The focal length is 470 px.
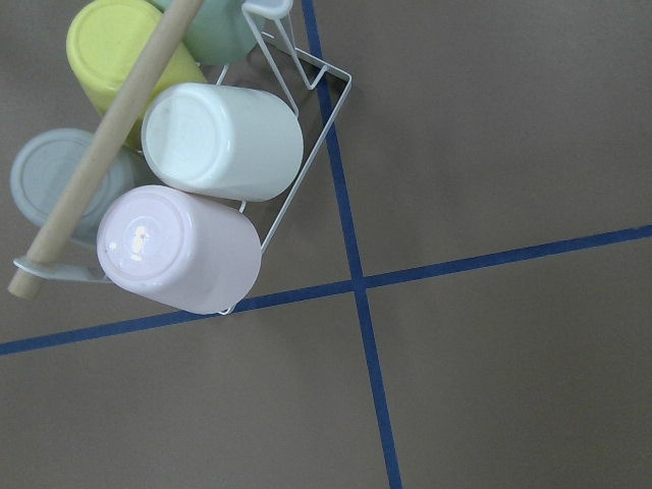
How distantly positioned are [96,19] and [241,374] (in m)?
0.276

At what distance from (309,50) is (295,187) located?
0.409 feet

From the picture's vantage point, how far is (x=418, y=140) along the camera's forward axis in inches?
16.07

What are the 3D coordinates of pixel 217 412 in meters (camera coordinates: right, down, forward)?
(-0.091, 0.138, 0.396)

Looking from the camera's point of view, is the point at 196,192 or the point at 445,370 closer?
the point at 196,192

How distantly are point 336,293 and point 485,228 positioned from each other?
13.7 cm

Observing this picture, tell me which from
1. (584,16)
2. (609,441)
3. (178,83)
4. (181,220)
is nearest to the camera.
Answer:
(181,220)

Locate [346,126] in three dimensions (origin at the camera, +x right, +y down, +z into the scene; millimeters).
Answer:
(18, -105, 412)

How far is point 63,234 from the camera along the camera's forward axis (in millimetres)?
243

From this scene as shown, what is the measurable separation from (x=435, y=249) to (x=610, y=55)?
0.227 meters

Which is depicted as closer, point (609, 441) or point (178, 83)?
point (178, 83)

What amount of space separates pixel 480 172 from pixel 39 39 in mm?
415

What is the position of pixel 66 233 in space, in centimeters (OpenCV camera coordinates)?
(-13.4, -0.7, 24.4)

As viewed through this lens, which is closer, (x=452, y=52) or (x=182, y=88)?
(x=182, y=88)

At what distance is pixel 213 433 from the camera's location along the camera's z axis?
39.5 cm

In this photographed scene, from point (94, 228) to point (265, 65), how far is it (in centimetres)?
23.1

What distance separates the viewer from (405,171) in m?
0.406

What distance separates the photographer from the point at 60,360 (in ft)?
1.331

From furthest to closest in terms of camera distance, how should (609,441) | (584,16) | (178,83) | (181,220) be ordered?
(584,16)
(609,441)
(178,83)
(181,220)

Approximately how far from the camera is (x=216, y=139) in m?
0.255

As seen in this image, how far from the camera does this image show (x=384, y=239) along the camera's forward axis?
0.402m

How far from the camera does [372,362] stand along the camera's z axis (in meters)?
0.394

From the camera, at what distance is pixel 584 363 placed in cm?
38.6
